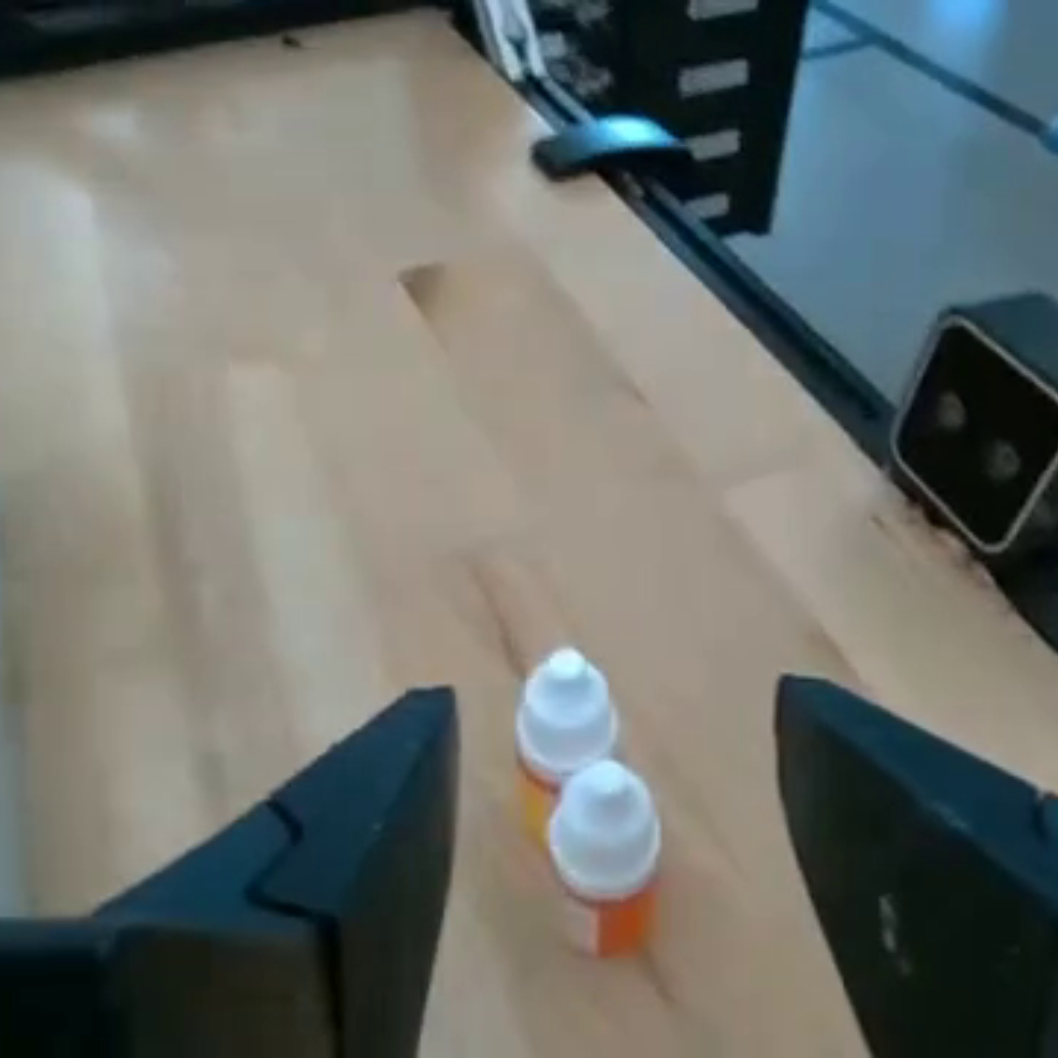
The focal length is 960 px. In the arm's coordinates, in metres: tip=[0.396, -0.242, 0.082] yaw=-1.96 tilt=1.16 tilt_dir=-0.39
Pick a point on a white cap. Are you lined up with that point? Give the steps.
White cap: at (568, 721)
Where the gripper would land if it went straight down: (591, 916)
Error right in the picture ≈ -0.003 m
Error up in the picture ≈ 0.026 m
Picture right, in the arm's axes = (cos(yaw), sin(yaw)) = (cos(-1.96), sin(-1.96)) = (-0.379, -0.925)
Picture up, in the arm's axes = (-sin(yaw), cos(yaw)) = (0.925, -0.379)
Move = error right × picture right + error up × picture up = -0.003 × (-0.379, -0.925) + 0.026 × (0.925, -0.379) = (0.025, -0.007) m
Target = tip + move = (0.396, -0.242) + (0.025, -0.007) = (0.421, -0.249) m
Distance to move = √(0.025² + (-0.007)²) = 0.026 m
Lined up (within 0.02 m)? 0.026 ≥ 0.02, so no
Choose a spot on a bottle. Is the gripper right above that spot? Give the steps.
Bottle: at (603, 827)
Where the gripper would land if it went straight down: (591, 916)
Error right in the picture ≈ 0.001 m
Error up in the picture ≈ 0.007 m
Picture right, in the arm's axes = (cos(yaw), sin(yaw)) = (cos(-1.96), sin(-1.96)) = (-0.379, -0.925)
Picture up, in the arm's axes = (-sin(yaw), cos(yaw)) = (0.925, -0.379)
Move = error right × picture right + error up × picture up = 0.001 × (-0.379, -0.925) + 0.007 × (0.925, -0.379) = (0.006, -0.004) m
Target = tip + move = (0.396, -0.242) + (0.006, -0.004) = (0.402, -0.246) m
Distance to move = √(0.006² + (-0.004)²) = 0.007 m
Lined up (within 0.02 m)? 0.007 < 0.02, so yes
